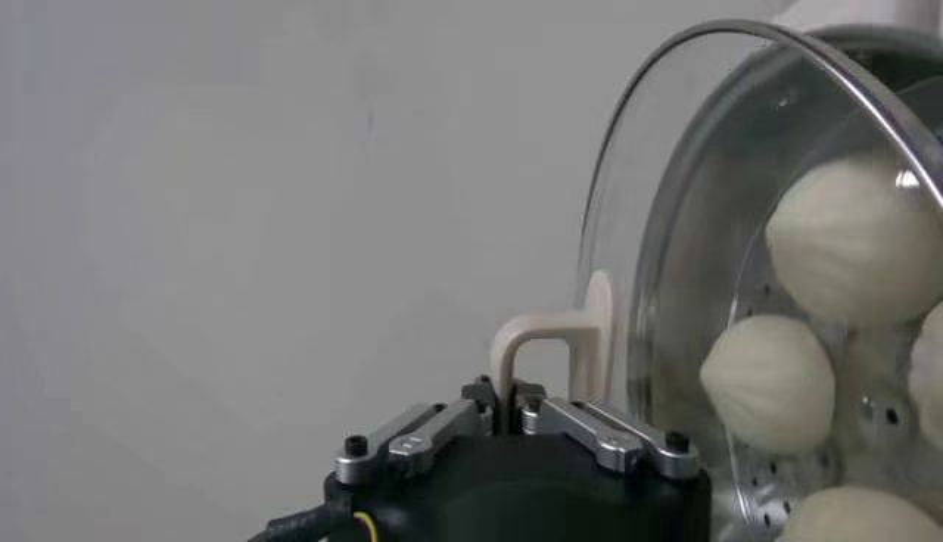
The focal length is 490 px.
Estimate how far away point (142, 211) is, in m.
0.521
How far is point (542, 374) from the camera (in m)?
0.524
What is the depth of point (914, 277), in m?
0.185
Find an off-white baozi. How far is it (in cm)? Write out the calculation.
Position in the image: (768, 379)
Edges: (718, 414), (827, 359)
Span in the image = √((827 − 718)² + (414 − 359)²) = 122 px
Physical span ≈ 6.2 cm
Depth = focal length × physical span ÷ span in the image = 490 × 6.2 ÷ 122 = 24.9 cm
